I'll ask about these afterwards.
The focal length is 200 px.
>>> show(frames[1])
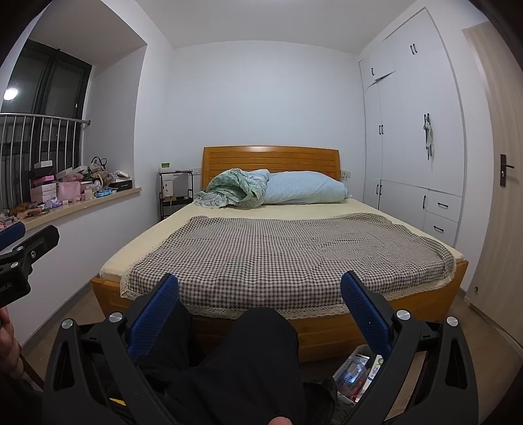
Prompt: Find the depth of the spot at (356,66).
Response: From the lens, the spot at (356,66) is about 2.13 meters away.

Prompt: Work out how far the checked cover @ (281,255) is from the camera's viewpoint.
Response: From the lens, the checked cover @ (281,255) is about 0.73 meters away.

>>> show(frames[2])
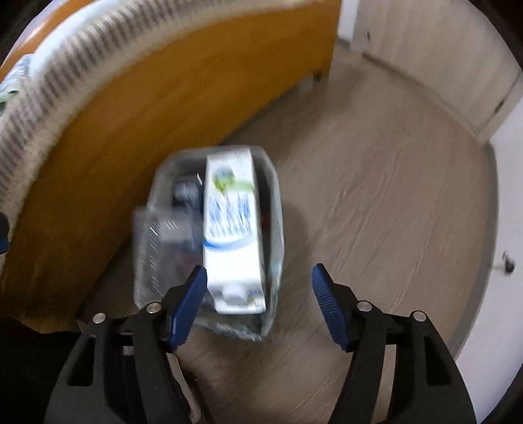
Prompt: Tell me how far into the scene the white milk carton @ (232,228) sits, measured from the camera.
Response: The scene depth at the white milk carton @ (232,228) is 0.28 meters.

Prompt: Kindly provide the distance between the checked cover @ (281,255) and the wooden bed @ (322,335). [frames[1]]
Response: A straight line from the checked cover @ (281,255) to the wooden bed @ (322,335) would be 0.33 meters long.

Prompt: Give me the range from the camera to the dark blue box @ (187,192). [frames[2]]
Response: The dark blue box @ (187,192) has a depth from the camera of 0.38 meters.

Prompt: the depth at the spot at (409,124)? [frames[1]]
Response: From the lens, the spot at (409,124) is about 1.45 meters away.

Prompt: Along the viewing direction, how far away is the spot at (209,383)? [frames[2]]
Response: Along the camera's viewing axis, the spot at (209,383) is 0.35 meters out.

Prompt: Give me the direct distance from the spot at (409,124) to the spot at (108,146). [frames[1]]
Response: From the spot at (409,124) to the spot at (108,146) it is 3.04 meters.

